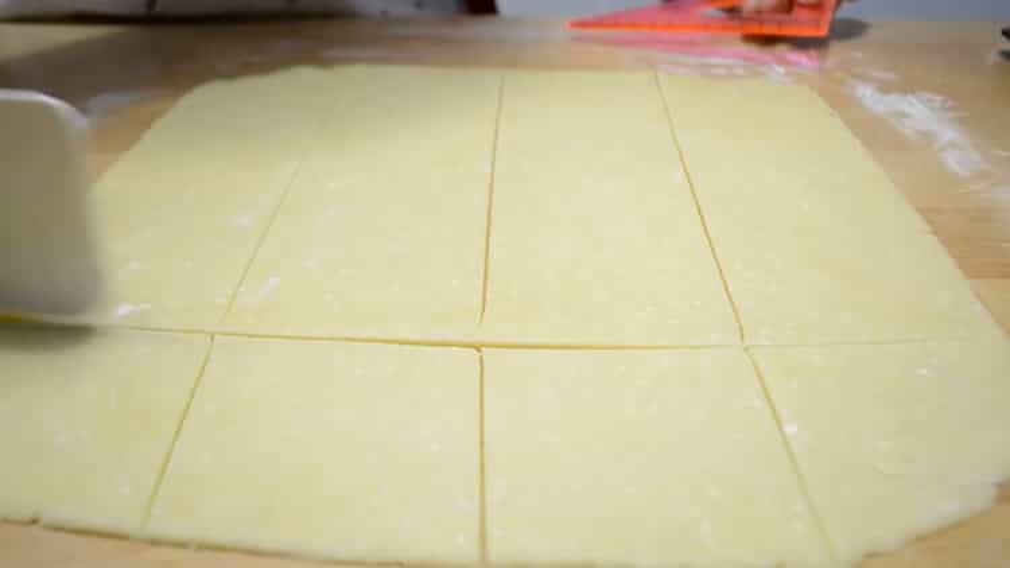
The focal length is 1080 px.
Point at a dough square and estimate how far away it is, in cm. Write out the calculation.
Location: (329, 452)
Endpoints: (170, 463), (477, 447)
Size in the image = √((477 − 170)² + (463 − 447)²) = 307 px
Physical size ≈ 10.0 cm
Depth = focal length × physical size / size in the image = 1080 × 10.0 / 307 = 35.2 cm
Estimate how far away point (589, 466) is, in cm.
34.9
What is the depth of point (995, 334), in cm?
39.5
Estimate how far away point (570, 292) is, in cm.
41.3
